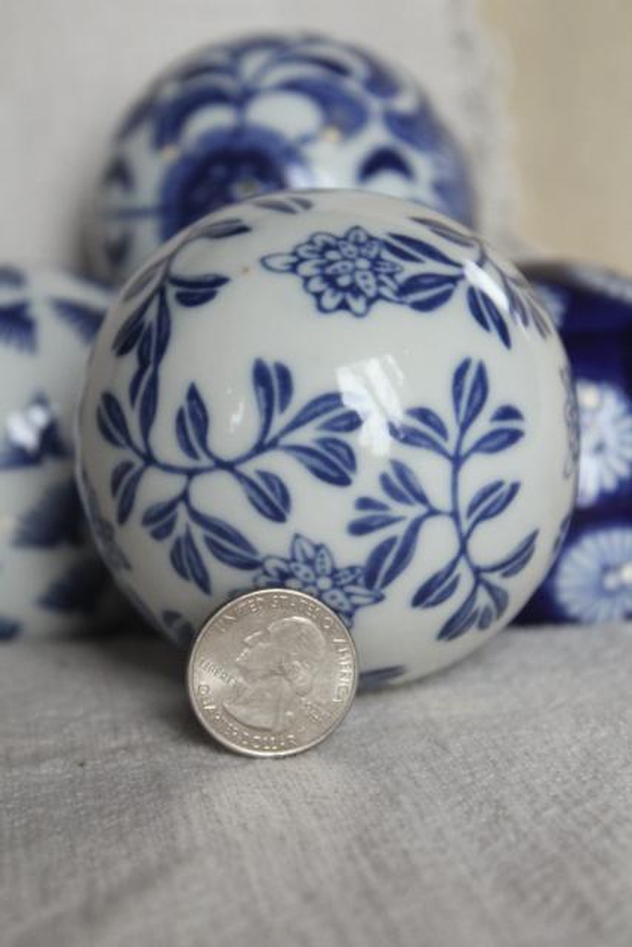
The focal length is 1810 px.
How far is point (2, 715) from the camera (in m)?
0.273
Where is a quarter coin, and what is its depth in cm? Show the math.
Position in the image: (273, 672)
Edge pixels: (204, 728), (339, 619)
Apparent size = √((339 − 204)² + (728 − 619)²) = 174 px
True size ≈ 2.4 cm
Depth = focal length × true size ÷ apparent size = 1810 × 2.4 ÷ 174 = 25.0 cm
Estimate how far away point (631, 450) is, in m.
0.307
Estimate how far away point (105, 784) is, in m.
0.246
